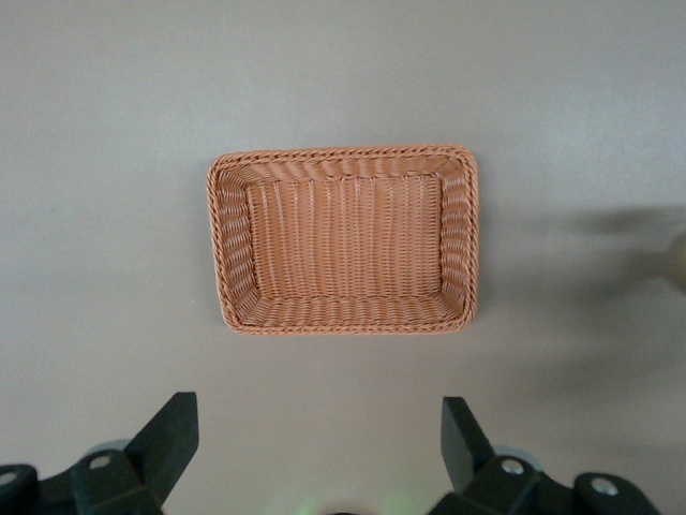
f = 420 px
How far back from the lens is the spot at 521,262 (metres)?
0.592 metres

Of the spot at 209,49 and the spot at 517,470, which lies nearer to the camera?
the spot at 517,470

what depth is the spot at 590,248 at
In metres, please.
0.583 metres

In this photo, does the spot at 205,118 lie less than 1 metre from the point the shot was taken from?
yes

